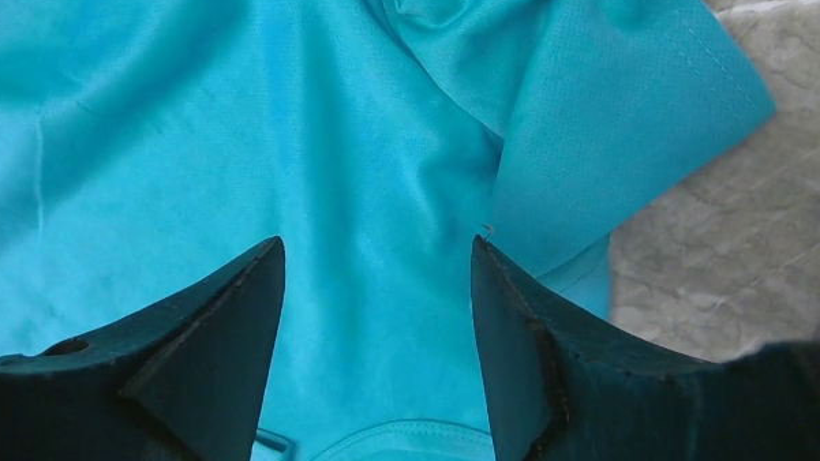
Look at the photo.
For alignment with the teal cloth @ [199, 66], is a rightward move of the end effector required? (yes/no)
No
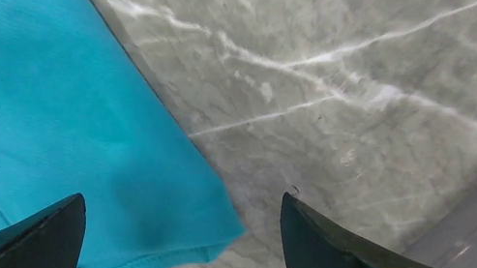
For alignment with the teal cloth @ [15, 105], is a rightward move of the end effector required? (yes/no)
No
